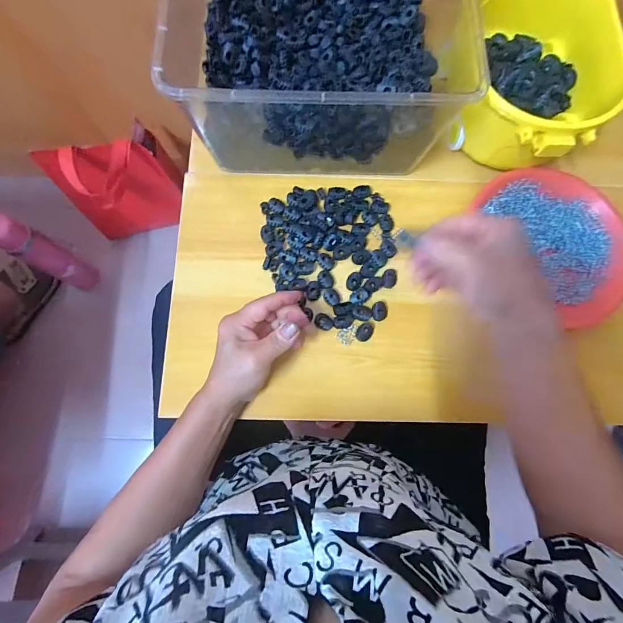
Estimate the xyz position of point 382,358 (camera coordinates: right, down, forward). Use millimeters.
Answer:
(80, 53, 395)

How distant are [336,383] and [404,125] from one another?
28.5cm

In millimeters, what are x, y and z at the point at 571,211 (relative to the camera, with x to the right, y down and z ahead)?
(311, -119, 418)

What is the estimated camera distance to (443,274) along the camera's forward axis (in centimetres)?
30.1

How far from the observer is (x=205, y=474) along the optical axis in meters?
0.351

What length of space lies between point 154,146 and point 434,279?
0.698 metres

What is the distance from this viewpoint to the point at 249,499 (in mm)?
253

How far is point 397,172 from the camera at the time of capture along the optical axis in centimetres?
44.5

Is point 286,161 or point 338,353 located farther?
point 286,161

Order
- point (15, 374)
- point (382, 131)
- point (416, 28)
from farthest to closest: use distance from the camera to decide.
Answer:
point (15, 374) → point (416, 28) → point (382, 131)

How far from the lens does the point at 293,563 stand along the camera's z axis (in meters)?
0.209

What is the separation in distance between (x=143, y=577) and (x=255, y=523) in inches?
2.81

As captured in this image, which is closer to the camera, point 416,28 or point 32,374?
point 416,28

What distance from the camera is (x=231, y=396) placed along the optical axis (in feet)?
1.056

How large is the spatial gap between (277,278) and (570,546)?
343 mm

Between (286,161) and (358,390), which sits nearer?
(358,390)

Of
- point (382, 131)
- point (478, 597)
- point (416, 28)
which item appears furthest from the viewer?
point (416, 28)

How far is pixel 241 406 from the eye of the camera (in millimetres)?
366

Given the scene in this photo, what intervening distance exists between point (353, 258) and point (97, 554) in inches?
14.67

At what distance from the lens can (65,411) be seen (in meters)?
0.866

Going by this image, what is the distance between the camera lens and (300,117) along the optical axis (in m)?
0.359

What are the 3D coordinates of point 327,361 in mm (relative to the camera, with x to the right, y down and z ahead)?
(18, 57, 396)

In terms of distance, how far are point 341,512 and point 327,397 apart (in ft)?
0.533
